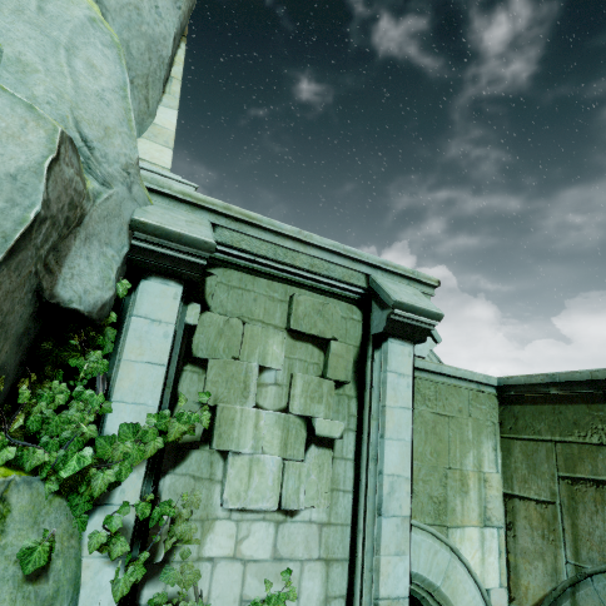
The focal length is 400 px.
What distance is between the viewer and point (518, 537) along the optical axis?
22.3 feet

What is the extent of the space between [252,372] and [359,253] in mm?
2454

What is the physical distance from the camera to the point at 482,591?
6338 mm

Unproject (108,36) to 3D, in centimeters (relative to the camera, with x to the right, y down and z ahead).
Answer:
(-213, -290, 428)

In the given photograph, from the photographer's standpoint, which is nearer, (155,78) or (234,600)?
(234,600)

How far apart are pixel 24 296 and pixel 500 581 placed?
802cm

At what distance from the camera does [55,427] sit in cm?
348

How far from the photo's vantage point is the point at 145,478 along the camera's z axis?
4.00 meters

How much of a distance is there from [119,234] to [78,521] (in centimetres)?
277

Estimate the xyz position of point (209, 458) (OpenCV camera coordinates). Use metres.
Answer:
(-1.11, 1.85, 4.67)

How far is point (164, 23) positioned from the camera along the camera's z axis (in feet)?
18.4

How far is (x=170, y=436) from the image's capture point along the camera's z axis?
4.11 metres

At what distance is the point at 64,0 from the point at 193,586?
6.29m

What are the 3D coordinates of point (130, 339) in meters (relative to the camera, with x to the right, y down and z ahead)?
(-1.85, 0.40, 4.18)

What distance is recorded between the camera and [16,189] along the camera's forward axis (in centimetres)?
261

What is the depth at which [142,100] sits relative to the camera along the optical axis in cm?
538

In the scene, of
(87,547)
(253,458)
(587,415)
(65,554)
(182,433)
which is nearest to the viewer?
(65,554)

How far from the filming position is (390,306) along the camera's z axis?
566cm

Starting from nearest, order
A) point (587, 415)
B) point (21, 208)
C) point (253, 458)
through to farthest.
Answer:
1. point (21, 208)
2. point (253, 458)
3. point (587, 415)

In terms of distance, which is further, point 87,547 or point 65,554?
point 87,547

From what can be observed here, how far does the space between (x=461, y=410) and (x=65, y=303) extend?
6.47 m

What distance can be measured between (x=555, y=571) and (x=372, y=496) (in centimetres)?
337

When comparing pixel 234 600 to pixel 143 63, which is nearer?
pixel 234 600
